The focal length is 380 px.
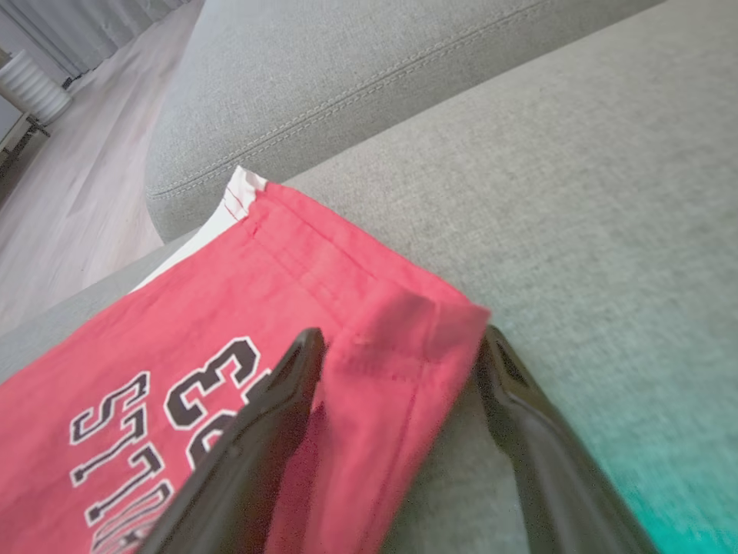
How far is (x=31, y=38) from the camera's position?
2.813m

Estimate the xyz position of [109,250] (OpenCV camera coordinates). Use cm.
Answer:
(-74.9, -7.5, 113.9)

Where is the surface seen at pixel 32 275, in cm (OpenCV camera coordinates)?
(-112.6, -0.5, 130.9)

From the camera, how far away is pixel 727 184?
96 millimetres

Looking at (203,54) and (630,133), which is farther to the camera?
(203,54)

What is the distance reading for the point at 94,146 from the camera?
1795 millimetres

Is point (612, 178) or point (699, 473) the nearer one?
point (699, 473)

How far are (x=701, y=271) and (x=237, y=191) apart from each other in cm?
17.8

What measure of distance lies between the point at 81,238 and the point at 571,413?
1.553m

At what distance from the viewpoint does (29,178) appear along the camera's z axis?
2.043m

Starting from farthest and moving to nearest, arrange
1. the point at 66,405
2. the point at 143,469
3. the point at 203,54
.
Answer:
the point at 203,54 → the point at 66,405 → the point at 143,469

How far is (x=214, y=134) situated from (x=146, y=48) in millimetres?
2804

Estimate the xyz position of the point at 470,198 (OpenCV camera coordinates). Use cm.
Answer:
(3.6, -2.8, 13.6)

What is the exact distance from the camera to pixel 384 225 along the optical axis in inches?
5.78

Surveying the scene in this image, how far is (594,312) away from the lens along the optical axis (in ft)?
0.296

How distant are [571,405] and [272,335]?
0.090 m

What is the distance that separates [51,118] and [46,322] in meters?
3.096

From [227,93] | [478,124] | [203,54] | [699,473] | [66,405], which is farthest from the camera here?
[203,54]

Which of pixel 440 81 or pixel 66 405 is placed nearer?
pixel 66 405

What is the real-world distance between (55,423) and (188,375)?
55 mm

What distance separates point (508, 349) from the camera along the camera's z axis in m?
0.090

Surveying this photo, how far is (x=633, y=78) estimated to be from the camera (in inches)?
5.69

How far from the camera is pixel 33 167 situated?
212.6 centimetres
